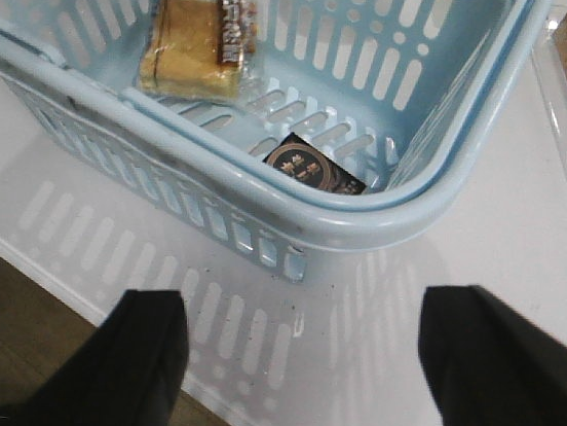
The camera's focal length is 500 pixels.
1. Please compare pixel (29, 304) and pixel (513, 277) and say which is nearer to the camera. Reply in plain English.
I'd say pixel (513, 277).
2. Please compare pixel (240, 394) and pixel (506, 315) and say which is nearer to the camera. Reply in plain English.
I'd say pixel (506, 315).
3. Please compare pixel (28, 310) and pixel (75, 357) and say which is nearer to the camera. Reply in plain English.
I'd say pixel (75, 357).
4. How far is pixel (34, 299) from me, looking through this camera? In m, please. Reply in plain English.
1.138 meters or so.
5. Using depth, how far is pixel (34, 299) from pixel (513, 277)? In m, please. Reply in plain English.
Approximately 1.051 meters.
